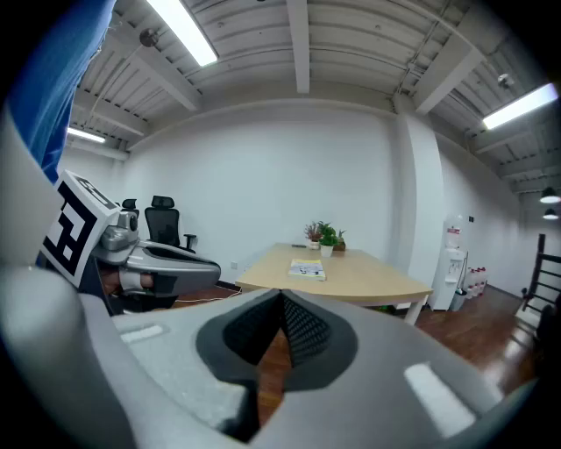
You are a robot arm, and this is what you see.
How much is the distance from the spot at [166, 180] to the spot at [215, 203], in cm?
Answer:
Straight line: 124.1 centimetres.
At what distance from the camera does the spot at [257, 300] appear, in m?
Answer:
Roughly 0.086 metres from the viewpoint.
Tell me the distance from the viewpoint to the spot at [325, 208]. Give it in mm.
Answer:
Somewhere near 1461 millimetres.
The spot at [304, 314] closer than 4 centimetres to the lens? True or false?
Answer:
false
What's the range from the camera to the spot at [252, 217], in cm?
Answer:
The camera is 160.1 centimetres from the spot at [252, 217].
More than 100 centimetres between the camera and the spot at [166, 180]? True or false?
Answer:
true
